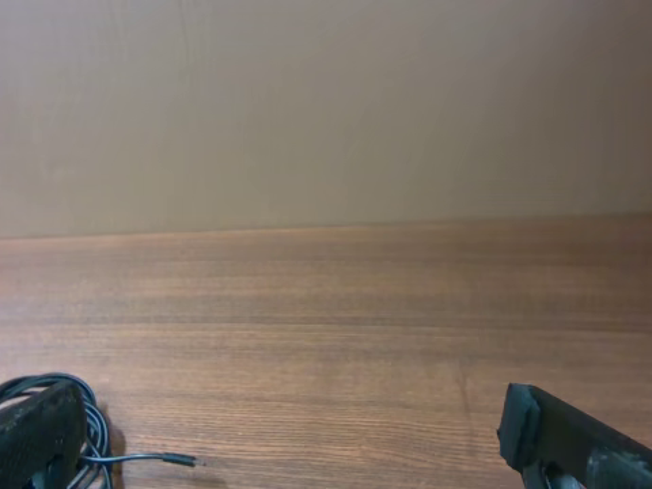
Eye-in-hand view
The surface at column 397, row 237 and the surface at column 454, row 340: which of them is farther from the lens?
Looks like the surface at column 397, row 237.
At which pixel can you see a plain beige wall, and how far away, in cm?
column 304, row 110, 57.0 centimetres
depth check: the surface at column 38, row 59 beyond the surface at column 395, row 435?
Yes
